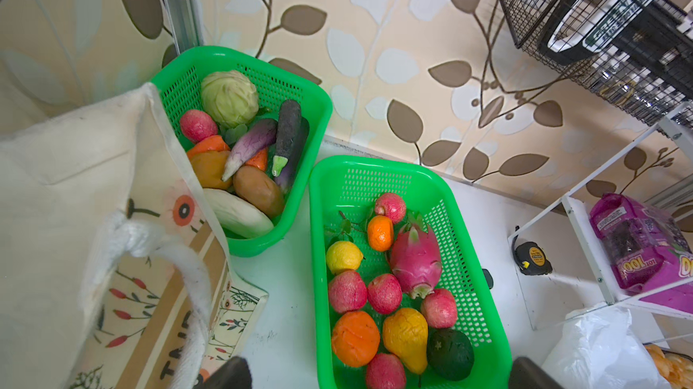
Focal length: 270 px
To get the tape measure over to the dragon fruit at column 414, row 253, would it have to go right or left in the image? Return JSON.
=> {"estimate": "left"}
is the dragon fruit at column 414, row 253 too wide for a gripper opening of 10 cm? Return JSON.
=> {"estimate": false}
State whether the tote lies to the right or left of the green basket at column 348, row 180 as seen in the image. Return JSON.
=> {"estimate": "left"}
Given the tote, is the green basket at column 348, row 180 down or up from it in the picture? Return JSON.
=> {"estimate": "up"}
